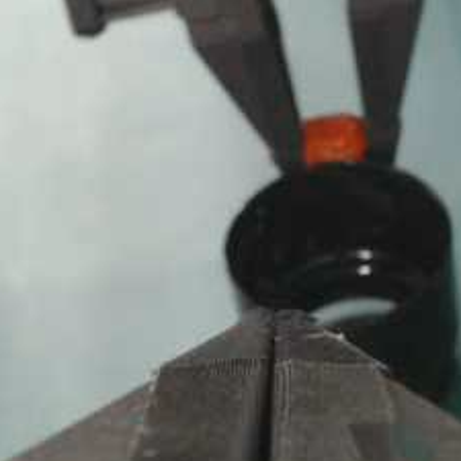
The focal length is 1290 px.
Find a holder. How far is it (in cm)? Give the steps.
Pixel: (339, 263)
Opposite edges: (249, 201), (455, 303)
Apparent span = √((455 - 249)² + (303 - 201)²) = 230 px
Real span ≈ 7.4 cm
Depth = focal length × real span / apparent span = 1290 × 7.4 / 230 = 41.5 cm
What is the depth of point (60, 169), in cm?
55.0
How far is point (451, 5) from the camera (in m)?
0.581
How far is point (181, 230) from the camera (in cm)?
51.1
